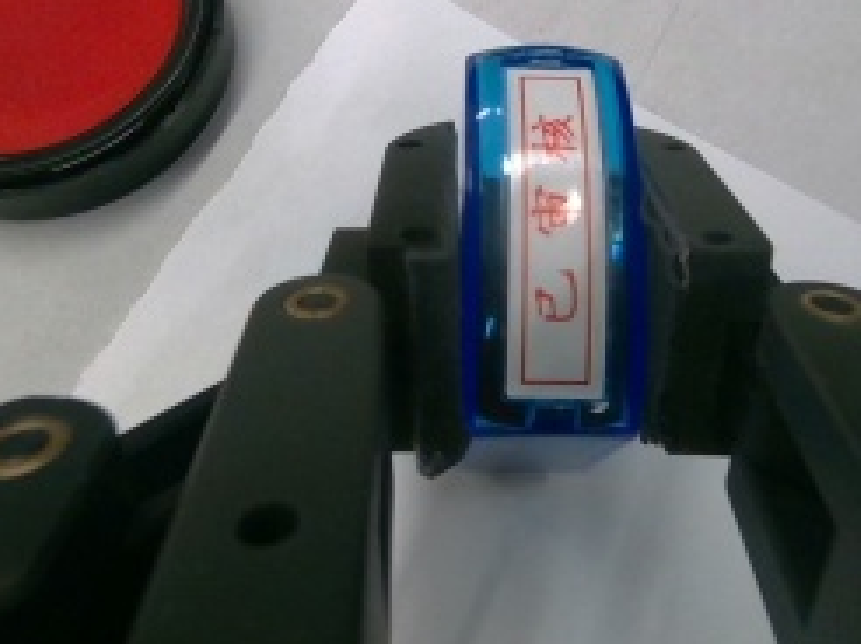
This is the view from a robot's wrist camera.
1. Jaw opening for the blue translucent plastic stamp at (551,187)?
1.9cm
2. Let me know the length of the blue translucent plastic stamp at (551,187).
4.3cm
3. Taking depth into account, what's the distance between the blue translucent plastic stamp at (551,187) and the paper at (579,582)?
7.3cm
